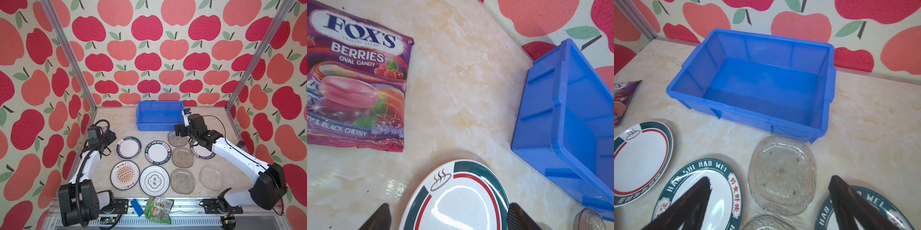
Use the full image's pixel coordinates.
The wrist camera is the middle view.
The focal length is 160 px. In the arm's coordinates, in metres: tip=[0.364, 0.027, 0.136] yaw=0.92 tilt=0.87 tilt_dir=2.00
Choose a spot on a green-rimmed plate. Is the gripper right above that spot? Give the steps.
Green-rimmed plate: pixel (455, 227)
Going straight down, the gripper lands at: (398, 187)
Error right in the image ≈ 0.083 m
Error up in the image ≈ -0.053 m
Image right, in the arm's axes = (cos(yaw), sin(yaw)) = (cos(0.92), sin(0.92)) = (0.606, 0.796)
Image up, in the arm's axes = (-sin(yaw), cos(yaw)) = (-0.796, 0.606)
Move = error right × image right + error up × image up = 0.083 × (0.606, 0.796) + (-0.053) × (-0.796, 0.606) = (0.092, 0.034) m
Target = tip + move = (0.364, 0.027) + (0.092, 0.034) = (0.456, 0.061) m
Length of the move = √(0.092² + 0.034²) = 0.098 m
Lined up (within 0.02 m)? 0.098 ≥ 0.02, so no
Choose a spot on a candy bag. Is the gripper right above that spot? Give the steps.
Candy bag: pixel (342, 77)
Going straight down, the gripper lands at: (398, 187)
Error right in the image ≈ -0.074 m
Error up in the image ≈ 0.110 m
Image right, in the arm's axes = (cos(yaw), sin(yaw)) = (cos(0.92), sin(0.92)) = (0.606, 0.796)
Image up, in the arm's axes = (-sin(yaw), cos(yaw)) = (-0.796, 0.606)
Move = error right × image right + error up × image up = -0.074 × (0.606, 0.796) + 0.110 × (-0.796, 0.606) = (-0.132, 0.008) m
Target = tip + move = (0.364, 0.027) + (-0.132, 0.008) = (0.232, 0.035) m
Length of the move = √((-0.132)² + 0.008²) = 0.132 m
Lined up (within 0.02 m)? 0.132 ≥ 0.02, so no
